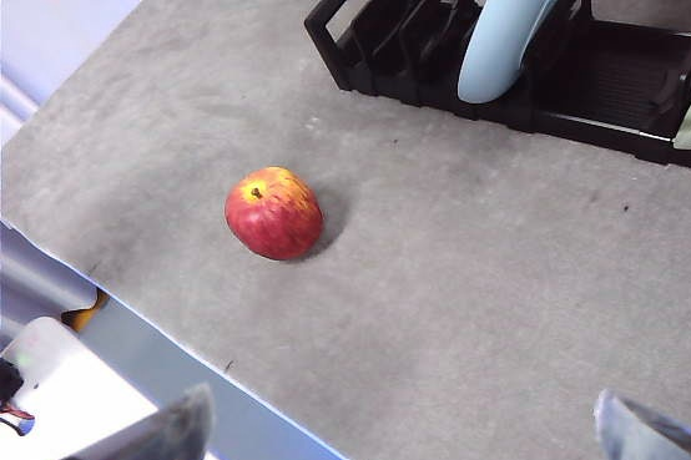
Horizontally, the rack located at (605, 84) falls on this side of the gripper in the photo: right
For the apple located at (272, 212) to end up where the rack located at (605, 84) is, the camera-frame move is 266 millimetres to the right, 108 millimetres up and 22 millimetres forward.
